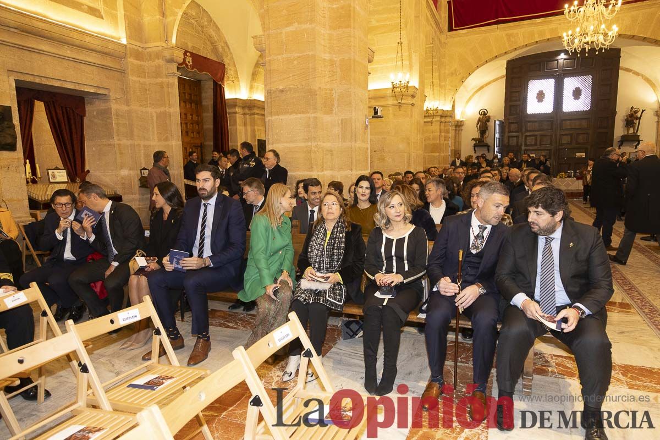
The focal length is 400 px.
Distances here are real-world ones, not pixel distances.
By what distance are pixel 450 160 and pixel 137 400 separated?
17031mm

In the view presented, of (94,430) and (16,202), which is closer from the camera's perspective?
(94,430)

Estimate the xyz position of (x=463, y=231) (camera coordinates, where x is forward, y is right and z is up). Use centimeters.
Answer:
(301, 101, -9)

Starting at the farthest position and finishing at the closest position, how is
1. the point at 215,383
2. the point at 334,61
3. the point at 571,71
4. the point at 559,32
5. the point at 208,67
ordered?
the point at 571,71
the point at 559,32
the point at 208,67
the point at 334,61
the point at 215,383

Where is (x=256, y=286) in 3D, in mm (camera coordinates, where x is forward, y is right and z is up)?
(3326, -619, -560)

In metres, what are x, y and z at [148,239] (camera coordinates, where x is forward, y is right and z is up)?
(4.19, -1.91, -0.21)

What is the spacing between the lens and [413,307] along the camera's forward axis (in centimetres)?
302

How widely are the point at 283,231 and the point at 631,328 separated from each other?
333 centimetres

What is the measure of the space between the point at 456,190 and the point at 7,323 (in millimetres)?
5316

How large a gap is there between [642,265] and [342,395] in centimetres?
576

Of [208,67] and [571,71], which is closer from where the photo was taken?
[208,67]

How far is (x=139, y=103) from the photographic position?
825 centimetres

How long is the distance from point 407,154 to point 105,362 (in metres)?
8.00

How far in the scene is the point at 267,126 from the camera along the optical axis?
591 cm

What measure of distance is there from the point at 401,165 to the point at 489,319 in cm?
750

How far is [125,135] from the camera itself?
26.4 ft

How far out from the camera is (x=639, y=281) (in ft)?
16.6

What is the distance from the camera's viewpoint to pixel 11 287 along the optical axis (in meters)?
2.85

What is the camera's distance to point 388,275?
2.95 m

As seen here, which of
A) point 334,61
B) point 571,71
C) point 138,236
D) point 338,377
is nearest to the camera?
point 338,377

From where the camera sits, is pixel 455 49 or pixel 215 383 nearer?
pixel 215 383

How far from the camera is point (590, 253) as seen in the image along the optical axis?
8.30 feet

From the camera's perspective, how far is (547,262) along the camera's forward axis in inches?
103
